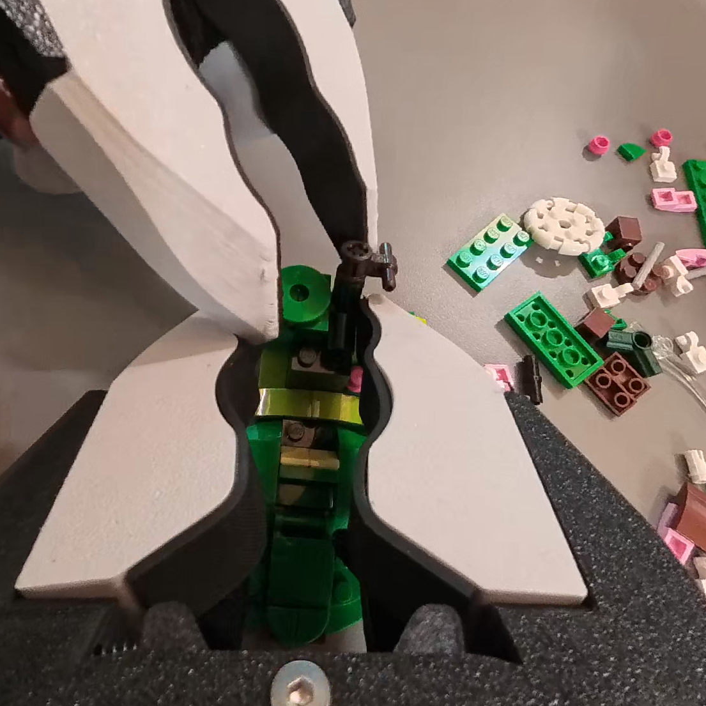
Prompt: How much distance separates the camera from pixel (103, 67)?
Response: 7.2 cm

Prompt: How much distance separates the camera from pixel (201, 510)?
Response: 7.0 cm

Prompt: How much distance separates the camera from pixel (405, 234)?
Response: 19.1 cm

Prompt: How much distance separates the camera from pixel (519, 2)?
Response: 25.0 cm

